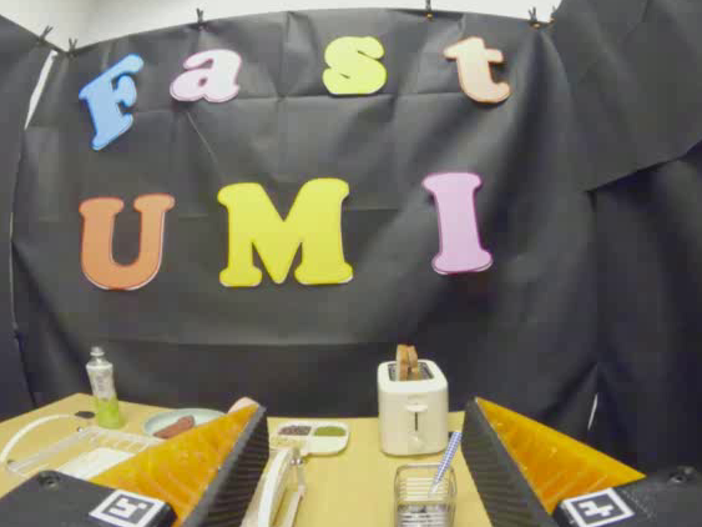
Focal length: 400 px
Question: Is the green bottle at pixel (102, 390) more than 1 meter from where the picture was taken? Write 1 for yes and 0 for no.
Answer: 0

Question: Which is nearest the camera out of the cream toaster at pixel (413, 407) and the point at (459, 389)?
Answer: The cream toaster at pixel (413, 407).

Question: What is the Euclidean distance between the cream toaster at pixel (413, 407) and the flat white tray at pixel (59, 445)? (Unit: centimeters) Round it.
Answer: Roughly 65 centimeters.

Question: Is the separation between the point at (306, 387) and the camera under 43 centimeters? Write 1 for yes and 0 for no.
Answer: 0

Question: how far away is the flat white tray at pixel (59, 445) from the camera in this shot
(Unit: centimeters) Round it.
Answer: Roughly 48 centimeters.

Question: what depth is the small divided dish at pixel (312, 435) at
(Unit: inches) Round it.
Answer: Roughly 30 inches.

